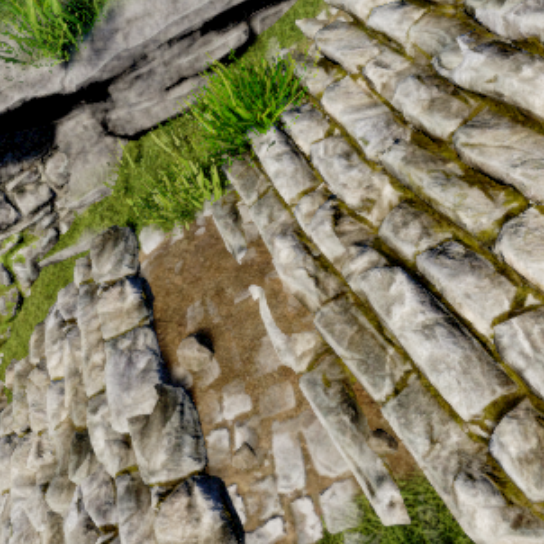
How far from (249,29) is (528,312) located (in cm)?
405

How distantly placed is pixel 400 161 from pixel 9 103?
4.06 m

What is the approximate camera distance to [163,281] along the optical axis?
5381mm

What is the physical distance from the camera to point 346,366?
399 cm

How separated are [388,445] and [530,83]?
2.24 metres

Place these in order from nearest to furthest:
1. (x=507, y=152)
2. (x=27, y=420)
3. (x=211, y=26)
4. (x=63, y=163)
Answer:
(x=507, y=152) → (x=211, y=26) → (x=27, y=420) → (x=63, y=163)

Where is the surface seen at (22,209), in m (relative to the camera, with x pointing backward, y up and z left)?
(-6.61, 0.76, 3.06)

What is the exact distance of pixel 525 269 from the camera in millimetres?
3242

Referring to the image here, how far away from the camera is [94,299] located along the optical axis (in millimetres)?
5759

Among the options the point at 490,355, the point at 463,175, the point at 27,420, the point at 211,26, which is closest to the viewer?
the point at 490,355

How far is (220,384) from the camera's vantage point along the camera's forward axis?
441 centimetres

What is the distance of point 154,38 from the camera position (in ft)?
17.6

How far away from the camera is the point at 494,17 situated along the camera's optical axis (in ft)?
12.8

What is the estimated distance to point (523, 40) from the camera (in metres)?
3.82

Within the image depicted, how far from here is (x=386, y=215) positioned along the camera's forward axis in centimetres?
429

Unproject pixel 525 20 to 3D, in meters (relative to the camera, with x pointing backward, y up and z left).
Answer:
(-3.70, 1.52, -1.48)

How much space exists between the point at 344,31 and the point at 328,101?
85 centimetres

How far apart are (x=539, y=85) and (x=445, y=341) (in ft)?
5.11

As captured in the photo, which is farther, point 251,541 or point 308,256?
point 308,256

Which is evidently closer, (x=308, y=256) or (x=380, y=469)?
(x=380, y=469)

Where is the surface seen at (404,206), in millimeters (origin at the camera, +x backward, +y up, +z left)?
(-4066, 455, -850)

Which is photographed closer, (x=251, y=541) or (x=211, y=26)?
(x=251, y=541)

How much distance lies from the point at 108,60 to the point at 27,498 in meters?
4.32
